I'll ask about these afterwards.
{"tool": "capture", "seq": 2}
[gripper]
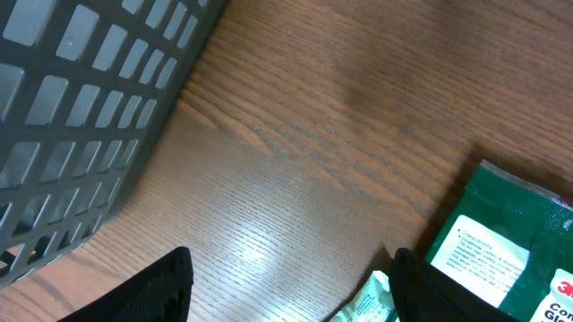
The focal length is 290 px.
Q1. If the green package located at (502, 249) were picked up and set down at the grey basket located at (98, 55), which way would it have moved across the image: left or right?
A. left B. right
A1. A

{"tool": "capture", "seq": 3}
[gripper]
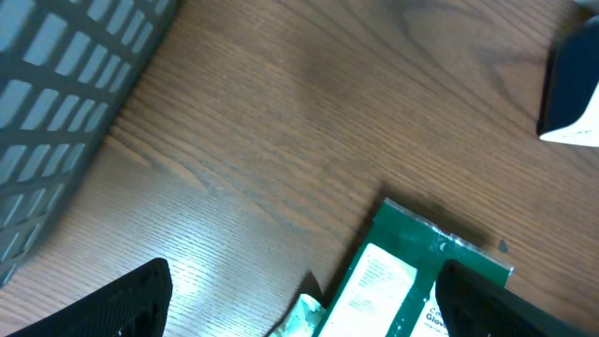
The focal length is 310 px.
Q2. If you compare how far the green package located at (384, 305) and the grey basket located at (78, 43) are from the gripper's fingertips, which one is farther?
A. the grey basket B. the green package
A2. B

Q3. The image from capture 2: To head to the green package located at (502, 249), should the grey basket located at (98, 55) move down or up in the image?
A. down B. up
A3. A

